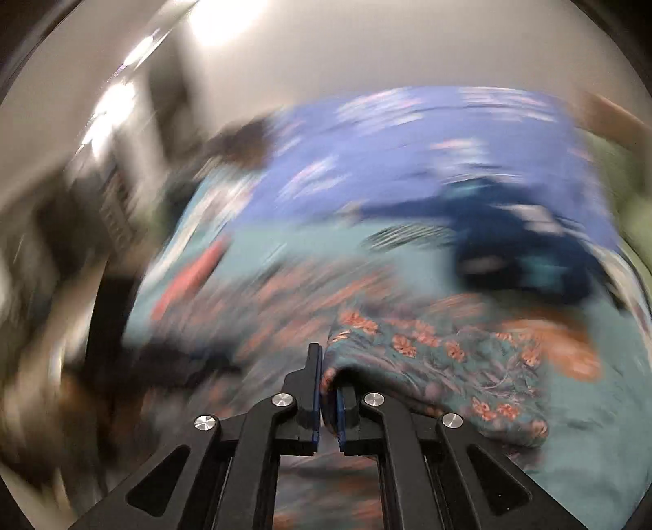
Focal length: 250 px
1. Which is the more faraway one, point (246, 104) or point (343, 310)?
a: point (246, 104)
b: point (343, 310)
a
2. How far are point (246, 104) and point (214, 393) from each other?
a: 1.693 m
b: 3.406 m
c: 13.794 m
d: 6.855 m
a
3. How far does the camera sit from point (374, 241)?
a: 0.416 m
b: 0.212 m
a
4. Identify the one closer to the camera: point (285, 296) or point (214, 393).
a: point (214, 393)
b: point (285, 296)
a
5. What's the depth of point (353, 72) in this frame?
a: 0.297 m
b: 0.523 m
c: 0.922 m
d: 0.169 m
c
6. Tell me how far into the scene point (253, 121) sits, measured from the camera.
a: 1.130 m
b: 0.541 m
a
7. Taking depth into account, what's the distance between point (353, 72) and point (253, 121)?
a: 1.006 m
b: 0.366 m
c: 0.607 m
c
